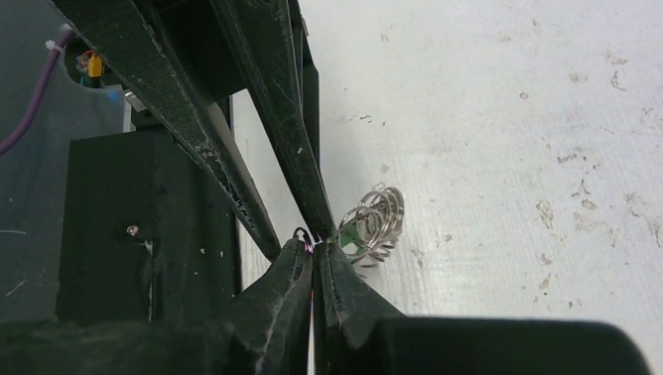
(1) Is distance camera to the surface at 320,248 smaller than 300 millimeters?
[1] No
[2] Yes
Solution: 2
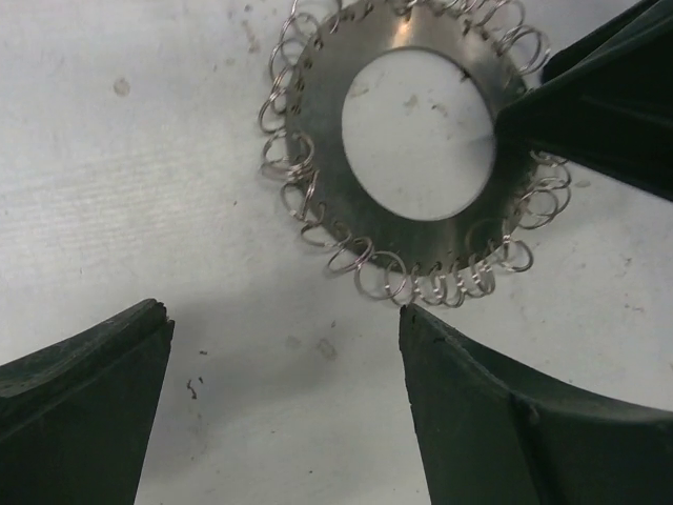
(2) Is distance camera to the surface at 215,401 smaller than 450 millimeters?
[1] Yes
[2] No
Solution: 1
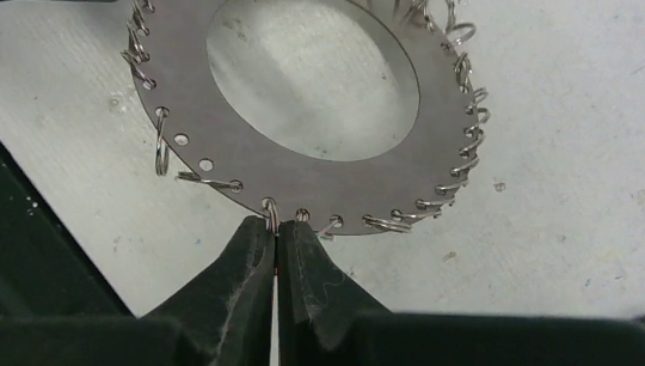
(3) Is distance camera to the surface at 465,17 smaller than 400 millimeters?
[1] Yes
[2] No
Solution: 1
